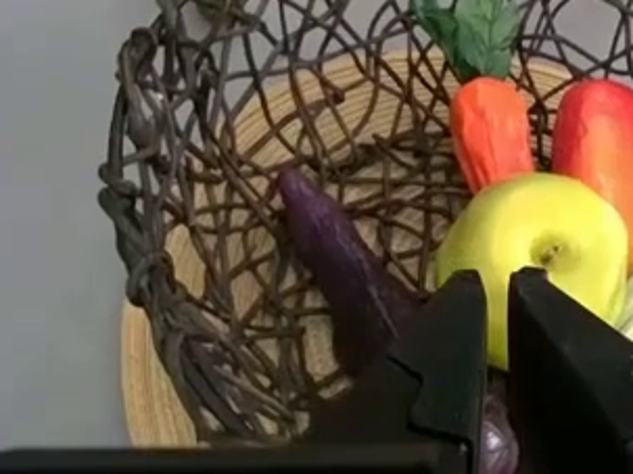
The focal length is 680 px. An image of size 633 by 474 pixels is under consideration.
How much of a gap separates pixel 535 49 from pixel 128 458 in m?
0.366

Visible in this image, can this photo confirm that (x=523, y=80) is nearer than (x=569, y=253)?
No

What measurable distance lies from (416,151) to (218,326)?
15.3 centimetres

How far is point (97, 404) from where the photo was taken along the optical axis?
28.0cm

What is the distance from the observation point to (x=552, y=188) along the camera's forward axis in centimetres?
24.0

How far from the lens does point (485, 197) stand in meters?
0.248

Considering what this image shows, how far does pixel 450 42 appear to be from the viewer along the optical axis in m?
0.341

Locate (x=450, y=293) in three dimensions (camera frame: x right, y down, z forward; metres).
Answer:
(0.019, 0.008, 0.094)

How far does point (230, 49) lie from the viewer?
31.3 cm

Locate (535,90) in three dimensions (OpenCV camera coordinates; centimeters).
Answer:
(12.4, -8.3, 36.7)

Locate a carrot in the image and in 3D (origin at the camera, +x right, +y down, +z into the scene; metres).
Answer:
[489,130], at (0.083, -0.051, 0.315)

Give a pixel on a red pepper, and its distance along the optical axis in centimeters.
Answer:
(617, 163), 28.7 centimeters

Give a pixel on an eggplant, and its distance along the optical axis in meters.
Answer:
(337, 264), 0.287 meters

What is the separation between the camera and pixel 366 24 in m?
0.367

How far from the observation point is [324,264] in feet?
0.955

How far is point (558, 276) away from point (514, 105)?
0.120 meters

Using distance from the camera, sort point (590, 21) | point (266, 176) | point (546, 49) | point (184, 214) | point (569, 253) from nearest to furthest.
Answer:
point (569, 253)
point (184, 214)
point (266, 176)
point (546, 49)
point (590, 21)

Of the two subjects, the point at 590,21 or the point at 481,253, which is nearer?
the point at 481,253

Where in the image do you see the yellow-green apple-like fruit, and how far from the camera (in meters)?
(533, 247), 0.233 meters

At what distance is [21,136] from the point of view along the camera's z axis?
0.351 meters

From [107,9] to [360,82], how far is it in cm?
16.2
